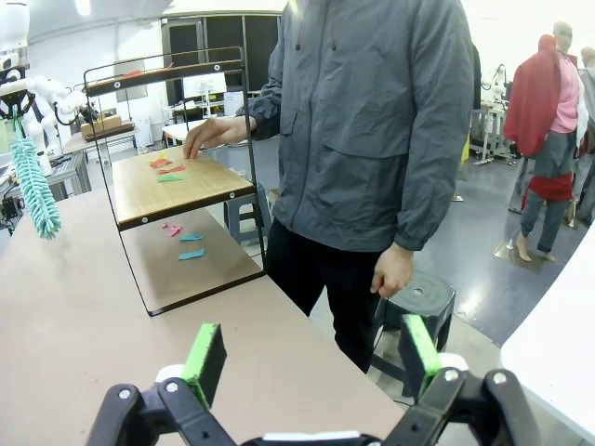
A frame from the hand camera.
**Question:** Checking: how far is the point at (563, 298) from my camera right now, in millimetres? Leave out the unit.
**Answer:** 444

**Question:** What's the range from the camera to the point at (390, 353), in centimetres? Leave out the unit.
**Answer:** 130.1

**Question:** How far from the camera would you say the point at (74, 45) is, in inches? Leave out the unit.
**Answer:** 180.6

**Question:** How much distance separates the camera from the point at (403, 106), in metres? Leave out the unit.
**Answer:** 0.504

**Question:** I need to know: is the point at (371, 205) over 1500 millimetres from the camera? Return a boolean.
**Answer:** False

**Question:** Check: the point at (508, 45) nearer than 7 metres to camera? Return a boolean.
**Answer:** True

